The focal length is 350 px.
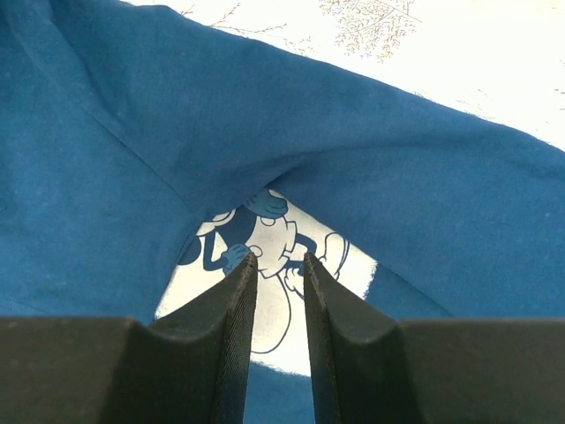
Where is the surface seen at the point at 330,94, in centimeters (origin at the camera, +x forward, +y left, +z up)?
(20.2, -2.8, 7.1)

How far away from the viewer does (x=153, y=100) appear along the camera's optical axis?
0.680 feet

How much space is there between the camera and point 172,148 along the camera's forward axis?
0.210 m

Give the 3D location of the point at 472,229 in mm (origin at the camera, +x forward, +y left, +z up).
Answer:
(208, -115, -8)

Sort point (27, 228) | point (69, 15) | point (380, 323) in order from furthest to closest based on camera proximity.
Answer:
1. point (27, 228)
2. point (69, 15)
3. point (380, 323)

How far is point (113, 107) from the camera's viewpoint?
209 millimetres

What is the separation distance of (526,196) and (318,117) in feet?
0.434

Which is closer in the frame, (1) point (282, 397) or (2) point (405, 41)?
(2) point (405, 41)

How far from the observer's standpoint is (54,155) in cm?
21.8

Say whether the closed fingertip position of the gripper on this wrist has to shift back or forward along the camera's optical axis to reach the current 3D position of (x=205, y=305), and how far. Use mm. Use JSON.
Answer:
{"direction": "back", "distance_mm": 60}

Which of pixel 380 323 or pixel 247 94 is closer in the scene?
pixel 380 323

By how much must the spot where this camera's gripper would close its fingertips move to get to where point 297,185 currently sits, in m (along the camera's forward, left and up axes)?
(0.062, -0.010, 0.038)

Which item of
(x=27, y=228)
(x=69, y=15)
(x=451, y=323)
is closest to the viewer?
(x=451, y=323)

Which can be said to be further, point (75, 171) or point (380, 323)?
point (75, 171)

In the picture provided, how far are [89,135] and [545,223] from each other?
28.2cm

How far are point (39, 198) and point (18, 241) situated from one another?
0.033 metres

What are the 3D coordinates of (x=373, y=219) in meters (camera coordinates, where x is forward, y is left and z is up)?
(0.211, -0.055, -0.002)

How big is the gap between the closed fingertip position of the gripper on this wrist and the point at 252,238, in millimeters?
72

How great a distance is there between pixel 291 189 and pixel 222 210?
0.045 meters

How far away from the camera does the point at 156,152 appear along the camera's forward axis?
211 millimetres

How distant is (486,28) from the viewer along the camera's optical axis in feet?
0.651

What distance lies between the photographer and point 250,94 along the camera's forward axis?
203mm

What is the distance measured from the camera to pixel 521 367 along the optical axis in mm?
31

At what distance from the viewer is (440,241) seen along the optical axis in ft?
0.689

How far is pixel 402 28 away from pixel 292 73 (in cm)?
7.0

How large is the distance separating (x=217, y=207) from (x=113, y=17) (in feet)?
0.413

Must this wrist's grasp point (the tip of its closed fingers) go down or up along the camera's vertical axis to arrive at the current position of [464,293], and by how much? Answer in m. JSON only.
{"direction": "down", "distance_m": 0.029}
